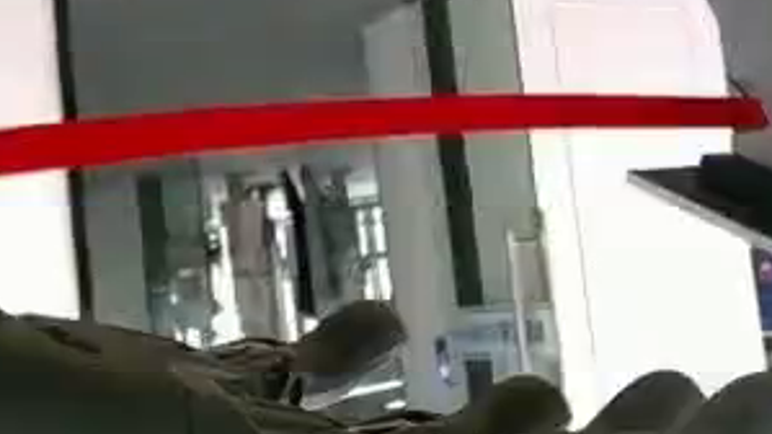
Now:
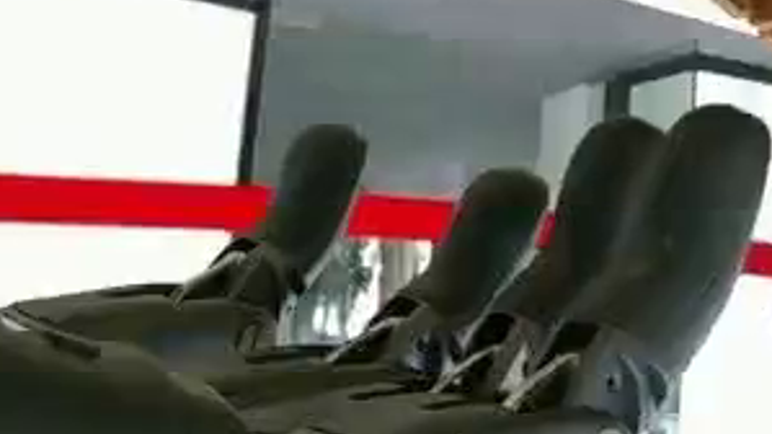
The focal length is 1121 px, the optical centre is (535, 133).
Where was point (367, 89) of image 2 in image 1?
[182, 43]
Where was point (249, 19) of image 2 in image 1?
out of view
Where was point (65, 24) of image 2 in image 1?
out of view
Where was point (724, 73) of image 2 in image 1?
out of view
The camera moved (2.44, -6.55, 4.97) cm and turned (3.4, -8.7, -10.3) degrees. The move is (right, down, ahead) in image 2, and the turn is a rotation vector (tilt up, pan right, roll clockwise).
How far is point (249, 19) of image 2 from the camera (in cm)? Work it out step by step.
In image 1: out of view, so can't triangulate
Estimated depth ≈ 356.5 cm
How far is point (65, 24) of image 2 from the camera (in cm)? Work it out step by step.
In image 1: out of view, so can't triangulate
Estimated depth ≈ 329.9 cm
